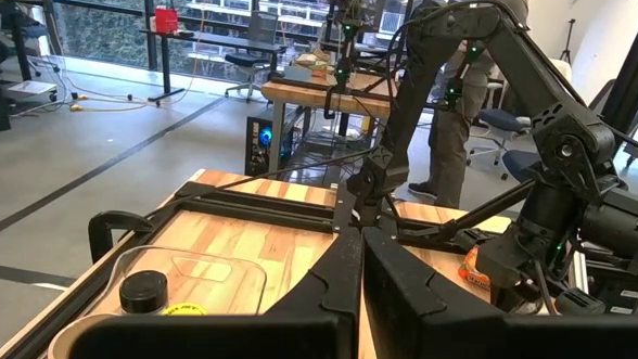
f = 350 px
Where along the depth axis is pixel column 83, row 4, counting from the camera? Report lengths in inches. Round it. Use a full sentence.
Along the camera's viewing axis, pixel column 83, row 4 is 175 inches out.

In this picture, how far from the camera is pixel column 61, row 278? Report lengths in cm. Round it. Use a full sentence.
From the lens, pixel column 61, row 278 is about 165 centimetres away.

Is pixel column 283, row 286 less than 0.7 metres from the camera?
Yes

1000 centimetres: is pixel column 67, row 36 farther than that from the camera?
No

